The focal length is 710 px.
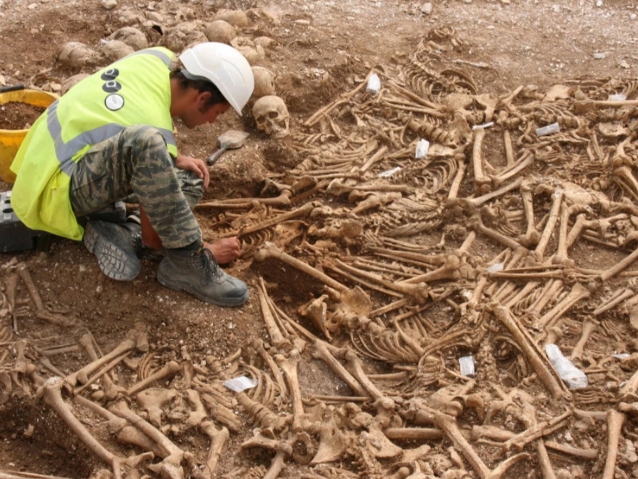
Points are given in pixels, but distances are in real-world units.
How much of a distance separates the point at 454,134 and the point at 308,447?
10.7 feet

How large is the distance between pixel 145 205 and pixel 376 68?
11.7ft

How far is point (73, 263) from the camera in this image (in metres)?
4.21

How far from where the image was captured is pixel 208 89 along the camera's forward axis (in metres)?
4.05

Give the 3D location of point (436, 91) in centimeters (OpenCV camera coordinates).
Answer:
(107, -134, 644)

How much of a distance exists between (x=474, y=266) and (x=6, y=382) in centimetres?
271

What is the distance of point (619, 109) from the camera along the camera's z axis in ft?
18.9

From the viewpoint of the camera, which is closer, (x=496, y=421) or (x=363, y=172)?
(x=496, y=421)

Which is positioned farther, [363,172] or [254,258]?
[363,172]

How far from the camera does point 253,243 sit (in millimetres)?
4587

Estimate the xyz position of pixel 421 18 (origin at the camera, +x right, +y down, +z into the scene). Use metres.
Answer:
(1.12, -2.40, 7.72)

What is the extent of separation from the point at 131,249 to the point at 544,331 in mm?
2381

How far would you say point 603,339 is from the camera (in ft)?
12.9

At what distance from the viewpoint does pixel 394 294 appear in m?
4.28

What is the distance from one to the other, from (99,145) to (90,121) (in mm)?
206

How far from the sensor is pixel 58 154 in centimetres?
385

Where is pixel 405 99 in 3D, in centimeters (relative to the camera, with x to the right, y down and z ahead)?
(76, -123, 624)

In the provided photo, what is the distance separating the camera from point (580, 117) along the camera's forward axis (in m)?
5.78

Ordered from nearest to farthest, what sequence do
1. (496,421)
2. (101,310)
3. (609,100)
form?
1. (496,421)
2. (101,310)
3. (609,100)

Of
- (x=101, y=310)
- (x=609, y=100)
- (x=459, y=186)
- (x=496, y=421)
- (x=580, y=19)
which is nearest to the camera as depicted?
(x=496, y=421)

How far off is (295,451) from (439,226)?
2198 mm

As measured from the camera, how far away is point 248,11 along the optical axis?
291 inches

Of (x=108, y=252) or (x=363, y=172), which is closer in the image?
(x=108, y=252)
